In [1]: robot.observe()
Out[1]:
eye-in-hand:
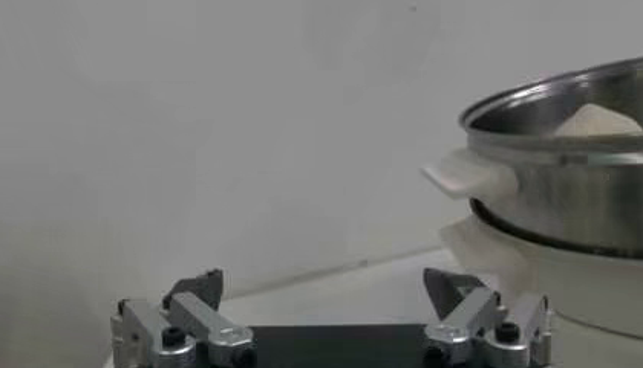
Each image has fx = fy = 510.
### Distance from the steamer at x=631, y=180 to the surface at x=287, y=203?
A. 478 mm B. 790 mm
A.

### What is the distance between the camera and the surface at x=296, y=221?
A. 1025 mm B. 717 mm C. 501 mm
B.

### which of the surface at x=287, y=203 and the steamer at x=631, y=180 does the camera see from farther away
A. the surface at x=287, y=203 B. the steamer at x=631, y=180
A.

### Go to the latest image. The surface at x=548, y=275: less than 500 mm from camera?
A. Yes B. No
A.

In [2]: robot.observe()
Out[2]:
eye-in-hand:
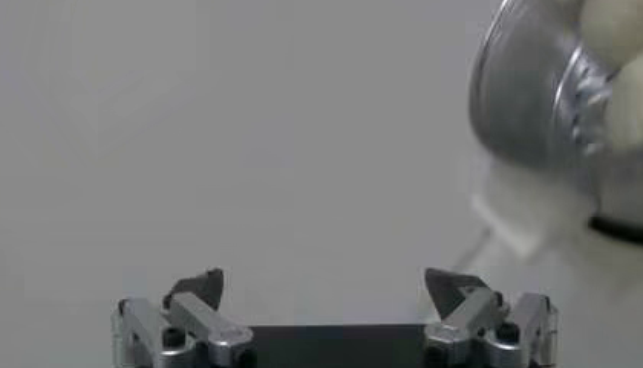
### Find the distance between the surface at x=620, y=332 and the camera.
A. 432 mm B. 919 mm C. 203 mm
A.

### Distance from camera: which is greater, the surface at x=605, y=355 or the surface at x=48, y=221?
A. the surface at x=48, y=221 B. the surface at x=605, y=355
A.

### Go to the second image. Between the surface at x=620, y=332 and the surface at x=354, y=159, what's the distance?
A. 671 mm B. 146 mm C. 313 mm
C.

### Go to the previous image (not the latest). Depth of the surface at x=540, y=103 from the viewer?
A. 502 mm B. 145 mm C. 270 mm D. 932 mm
A.

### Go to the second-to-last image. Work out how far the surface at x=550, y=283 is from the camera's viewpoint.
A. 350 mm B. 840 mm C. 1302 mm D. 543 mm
A.

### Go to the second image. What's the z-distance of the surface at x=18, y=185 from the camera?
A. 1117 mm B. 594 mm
B.

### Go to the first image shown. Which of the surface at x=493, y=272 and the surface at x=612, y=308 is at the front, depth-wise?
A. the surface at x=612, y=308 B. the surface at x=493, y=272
A.

